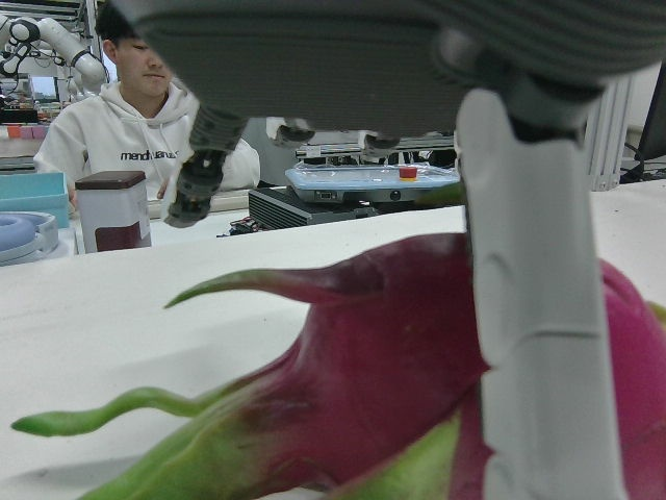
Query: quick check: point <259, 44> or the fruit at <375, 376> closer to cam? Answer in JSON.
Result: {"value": "point <259, 44>"}
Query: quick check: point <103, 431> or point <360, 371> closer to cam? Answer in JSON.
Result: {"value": "point <360, 371>"}
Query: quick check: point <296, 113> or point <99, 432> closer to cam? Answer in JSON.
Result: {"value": "point <296, 113>"}
